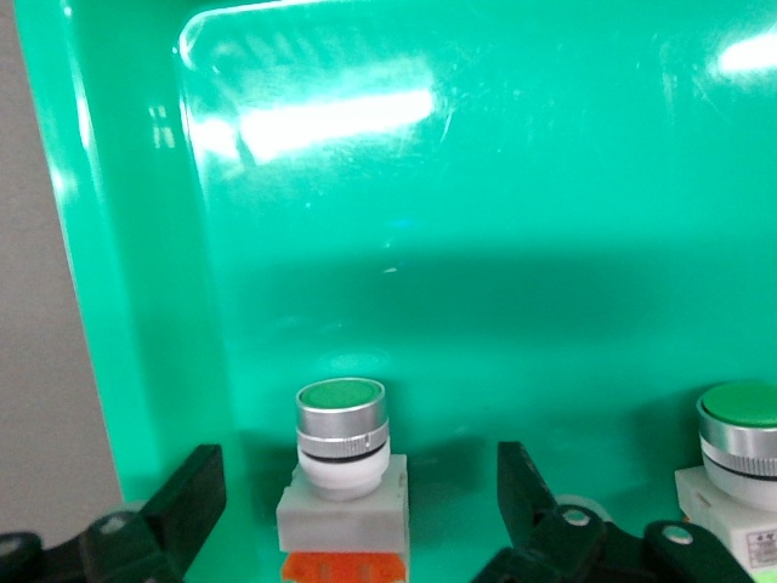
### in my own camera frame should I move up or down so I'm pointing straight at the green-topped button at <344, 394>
Up

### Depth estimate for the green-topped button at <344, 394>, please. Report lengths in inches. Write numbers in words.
Five inches

